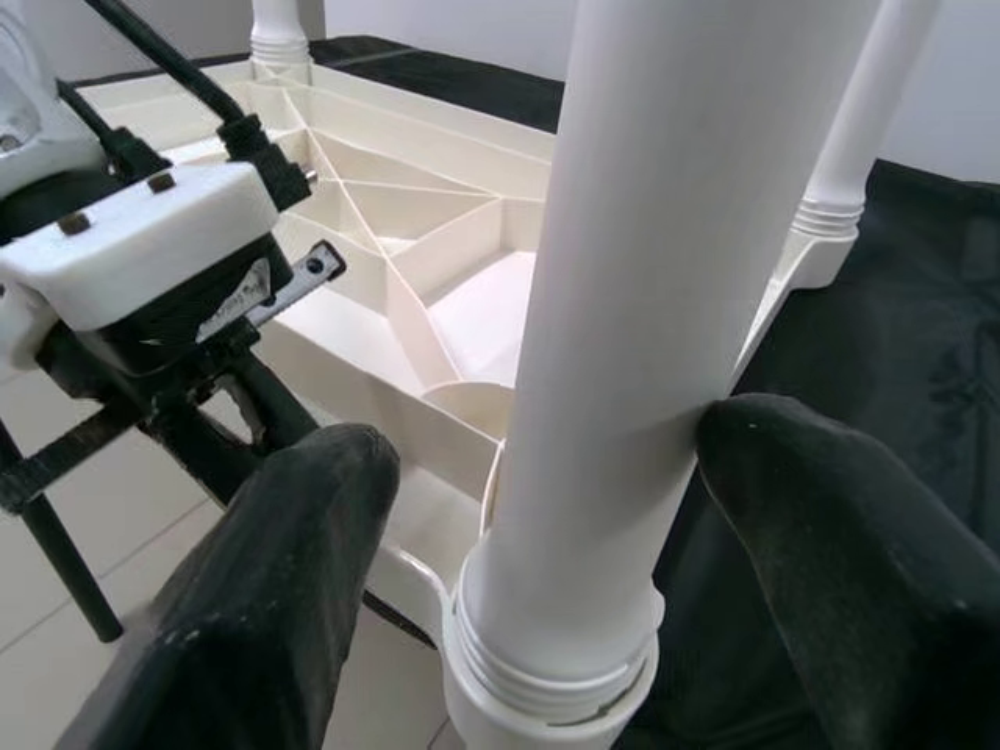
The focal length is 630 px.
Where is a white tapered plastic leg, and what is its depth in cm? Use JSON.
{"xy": [278, 42], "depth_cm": 52.3}
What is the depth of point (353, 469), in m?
0.08
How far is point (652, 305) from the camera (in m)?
0.08
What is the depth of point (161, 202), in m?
0.13
